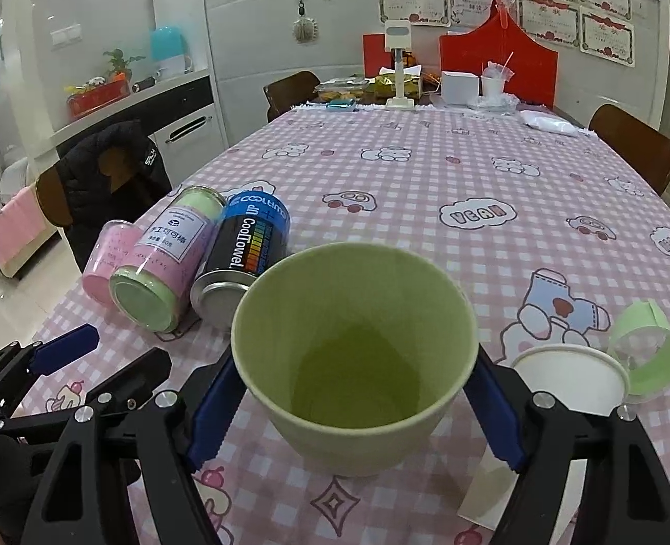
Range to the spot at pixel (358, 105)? Estimated at 28.9 in.
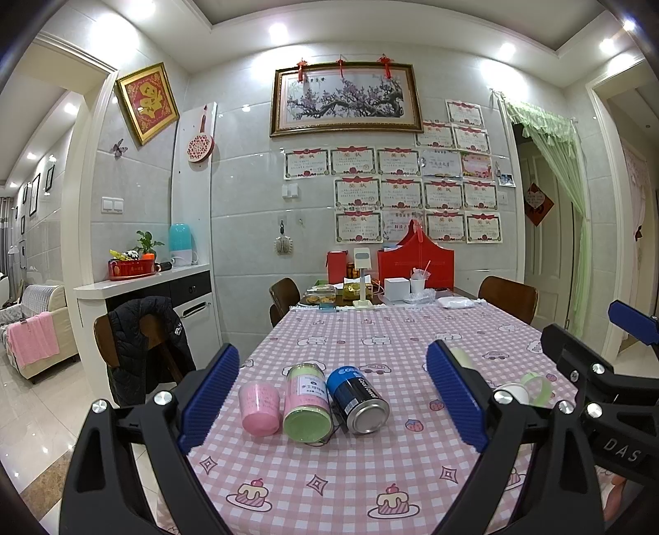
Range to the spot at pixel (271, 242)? Estimated at 60.9 in.
